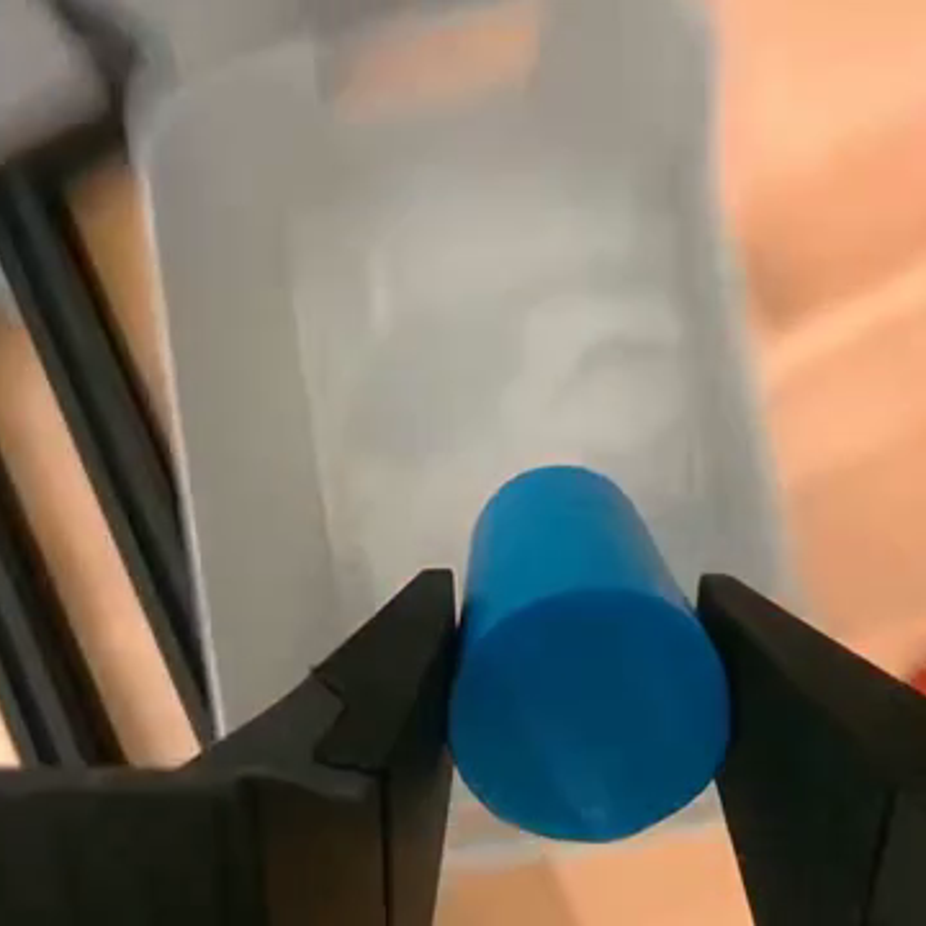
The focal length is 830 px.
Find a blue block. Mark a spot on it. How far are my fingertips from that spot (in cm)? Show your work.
Where the fingertips would meet: pixel (584, 616), depth ≈ 11.0 cm
Blue block: pixel (574, 654), depth ≈ 8.3 cm
Ahead = object depth - fingertip depth = 8.3 - 11.0 = -2.7 cm
Right of the fingertips ≈ -0.3 cm
Down from the fingertips ≈ -0.1 cm
Distance = sqrt(ahead^2 + right^2 + down^2) = sqrt((-2.7)^2 + (-0.3)^2 + (-0.1)^2) = 2.7 cm
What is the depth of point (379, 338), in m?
0.28
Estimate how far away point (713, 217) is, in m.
0.27
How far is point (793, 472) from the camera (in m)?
0.26
